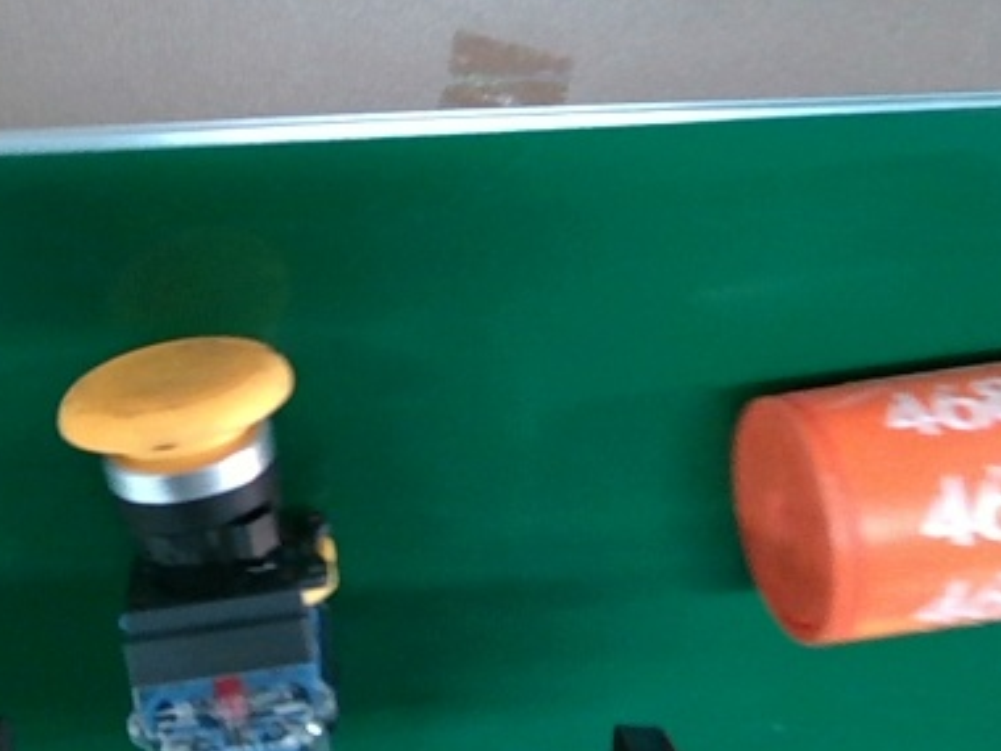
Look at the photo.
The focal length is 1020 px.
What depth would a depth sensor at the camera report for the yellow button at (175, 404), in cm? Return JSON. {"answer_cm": 17}
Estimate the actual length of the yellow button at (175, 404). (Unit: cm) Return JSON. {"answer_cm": 4}
